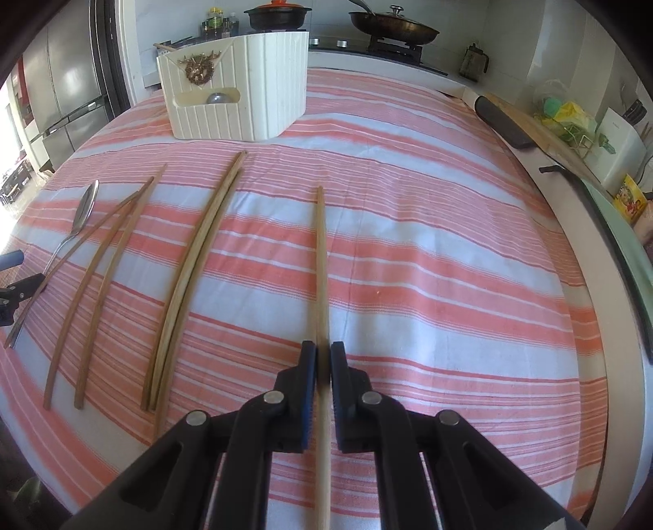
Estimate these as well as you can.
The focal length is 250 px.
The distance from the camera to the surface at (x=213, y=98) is 7.6 inches.
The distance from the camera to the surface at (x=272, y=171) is 8.0 inches.
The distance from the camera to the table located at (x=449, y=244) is 6.8 inches.
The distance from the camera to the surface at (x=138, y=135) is 10.3 inches.
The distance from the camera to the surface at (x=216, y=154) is 8.7 inches.
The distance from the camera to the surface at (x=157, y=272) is 5.7 inches.
